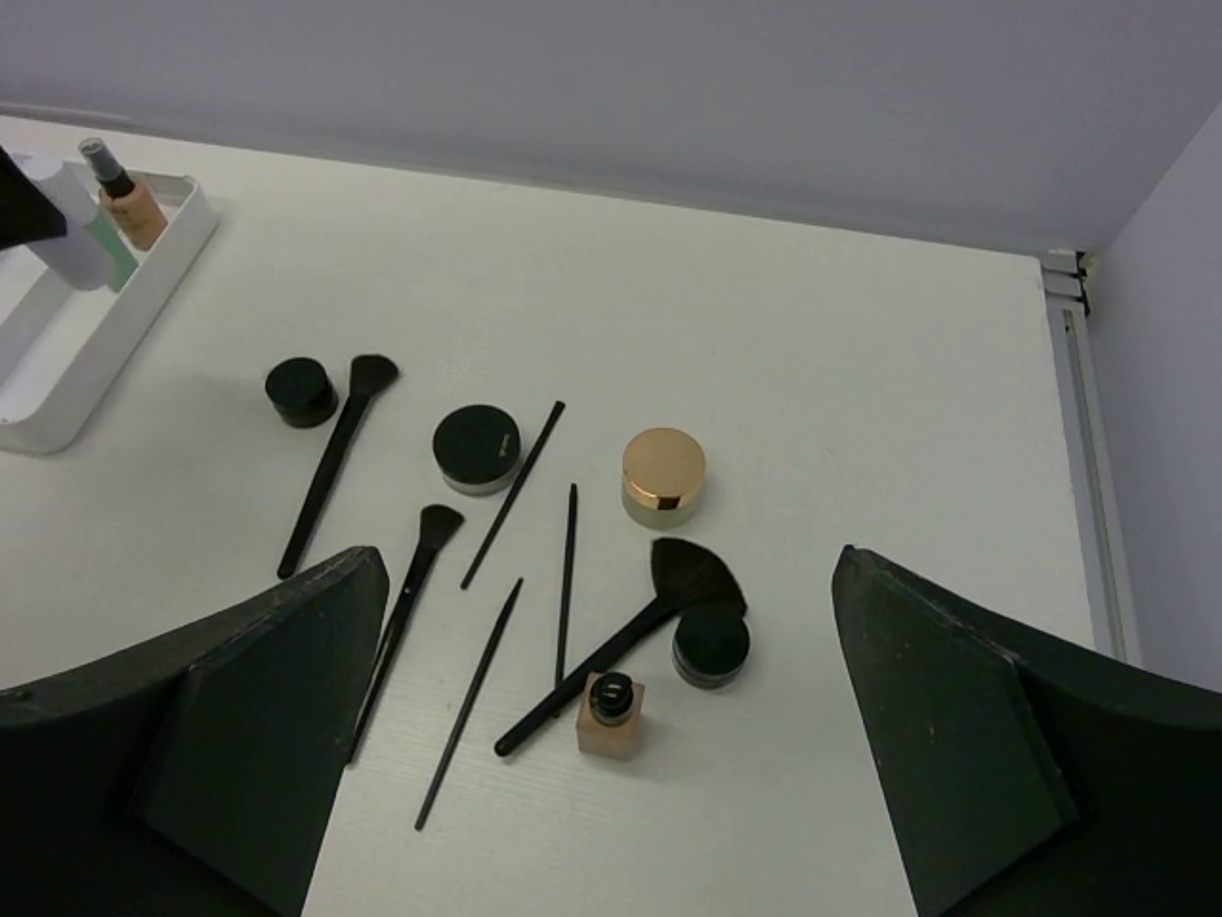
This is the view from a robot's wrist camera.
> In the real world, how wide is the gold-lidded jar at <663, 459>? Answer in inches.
Approximately 2.1 in.
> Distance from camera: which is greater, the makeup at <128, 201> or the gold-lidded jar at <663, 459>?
The makeup.
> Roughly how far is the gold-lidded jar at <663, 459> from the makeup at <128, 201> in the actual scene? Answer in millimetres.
Approximately 491 mm.
